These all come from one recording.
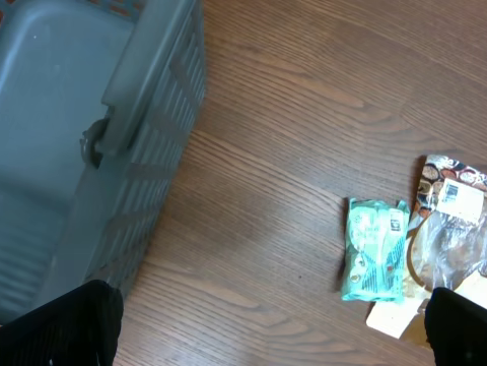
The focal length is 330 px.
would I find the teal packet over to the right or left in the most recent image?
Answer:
right
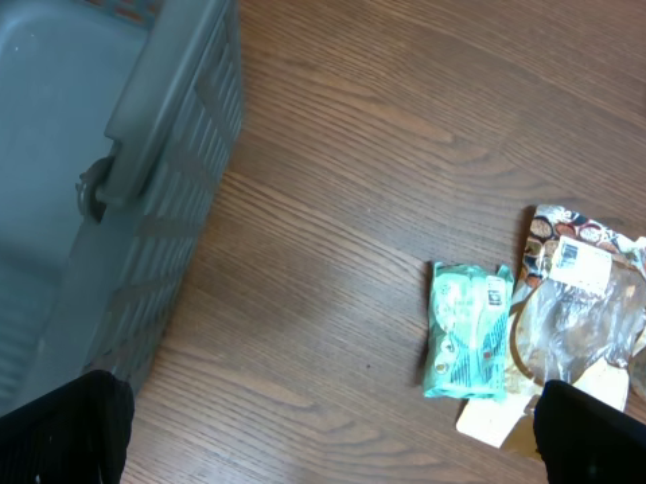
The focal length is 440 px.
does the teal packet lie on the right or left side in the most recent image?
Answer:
right
